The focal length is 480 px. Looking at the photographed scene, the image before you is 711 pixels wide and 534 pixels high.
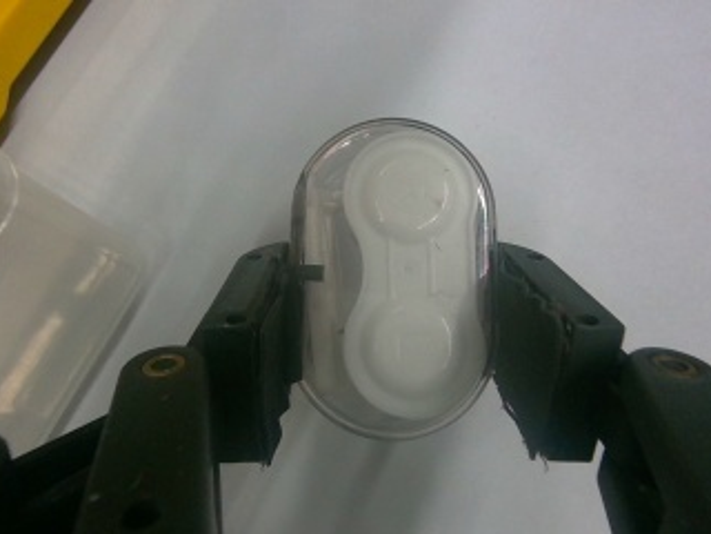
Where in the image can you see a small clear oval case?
(392,277)

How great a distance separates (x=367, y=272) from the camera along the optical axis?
8.2 centimetres

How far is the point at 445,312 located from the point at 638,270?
0.318ft

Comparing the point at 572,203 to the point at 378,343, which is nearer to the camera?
the point at 378,343

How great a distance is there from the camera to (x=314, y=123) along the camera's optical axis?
0.162 meters

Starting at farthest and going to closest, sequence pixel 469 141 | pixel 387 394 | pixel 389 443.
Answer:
pixel 469 141 → pixel 389 443 → pixel 387 394

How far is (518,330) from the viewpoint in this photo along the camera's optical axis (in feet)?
0.275

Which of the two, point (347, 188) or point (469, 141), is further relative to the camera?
point (469, 141)

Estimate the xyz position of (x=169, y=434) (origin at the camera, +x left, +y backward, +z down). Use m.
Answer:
(0.021, -0.055, 0.019)

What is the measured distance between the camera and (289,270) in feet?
0.302

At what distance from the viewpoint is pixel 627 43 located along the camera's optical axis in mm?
164

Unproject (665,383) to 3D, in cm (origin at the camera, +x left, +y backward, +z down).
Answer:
(-4.0, -6.3, 1.5)

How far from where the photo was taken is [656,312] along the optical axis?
0.469ft

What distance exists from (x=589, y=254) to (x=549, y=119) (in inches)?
1.84

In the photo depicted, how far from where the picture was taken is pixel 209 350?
2.84 inches

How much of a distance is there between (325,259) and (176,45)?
0.430ft

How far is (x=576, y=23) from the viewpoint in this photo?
167mm
